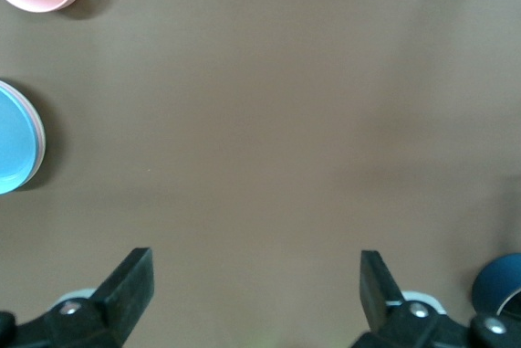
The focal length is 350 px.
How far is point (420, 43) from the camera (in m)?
0.55
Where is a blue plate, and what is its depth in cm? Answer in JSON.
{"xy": [16, 129], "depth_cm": 58.1}
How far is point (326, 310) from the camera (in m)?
0.66
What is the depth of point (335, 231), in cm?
62.3
